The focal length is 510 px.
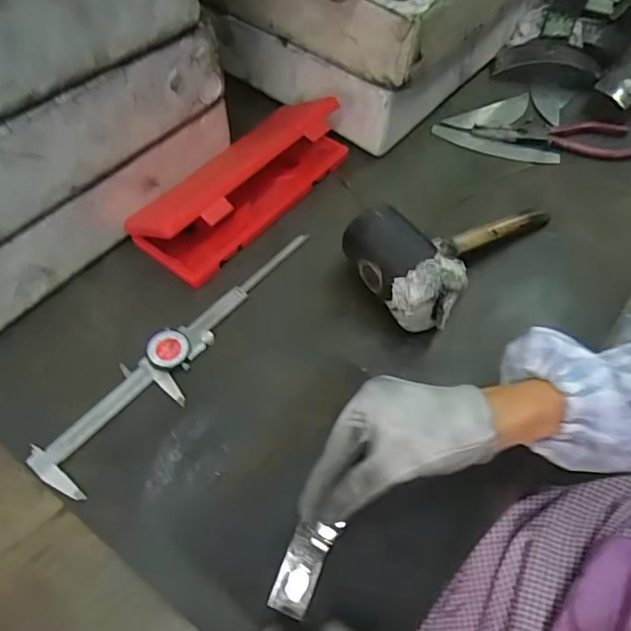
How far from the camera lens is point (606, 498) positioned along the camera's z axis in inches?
18.90

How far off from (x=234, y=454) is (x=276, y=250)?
21.8 cm

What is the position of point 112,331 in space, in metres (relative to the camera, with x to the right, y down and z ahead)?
(-0.192, 0.015, 0.482)

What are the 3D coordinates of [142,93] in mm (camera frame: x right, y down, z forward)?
(-150, -193, 443)

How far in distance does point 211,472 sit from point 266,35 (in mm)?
490

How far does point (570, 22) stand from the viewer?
0.70 metres

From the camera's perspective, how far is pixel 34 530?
392 mm

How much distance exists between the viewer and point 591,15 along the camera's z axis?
0.74 meters

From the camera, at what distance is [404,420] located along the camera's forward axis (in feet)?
1.02

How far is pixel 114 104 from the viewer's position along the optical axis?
430 millimetres

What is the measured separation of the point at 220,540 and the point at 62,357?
22.2 cm

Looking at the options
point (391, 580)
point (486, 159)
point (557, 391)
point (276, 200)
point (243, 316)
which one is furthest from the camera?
point (486, 159)

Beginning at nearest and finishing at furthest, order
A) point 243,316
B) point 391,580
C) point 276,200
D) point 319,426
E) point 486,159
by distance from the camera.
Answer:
point 391,580 < point 319,426 < point 243,316 < point 276,200 < point 486,159

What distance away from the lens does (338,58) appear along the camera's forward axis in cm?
55.4

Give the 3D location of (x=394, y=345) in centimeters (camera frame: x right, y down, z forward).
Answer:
(7.4, 2.8, 48.1)

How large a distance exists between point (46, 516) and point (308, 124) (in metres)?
0.44

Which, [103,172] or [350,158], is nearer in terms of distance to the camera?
[103,172]

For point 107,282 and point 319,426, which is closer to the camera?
point 319,426

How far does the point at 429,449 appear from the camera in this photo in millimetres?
305

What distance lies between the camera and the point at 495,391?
347 mm

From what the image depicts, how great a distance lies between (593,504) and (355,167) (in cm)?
43.1

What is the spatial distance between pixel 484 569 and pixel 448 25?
1.854 feet

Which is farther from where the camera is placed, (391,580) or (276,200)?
(276,200)
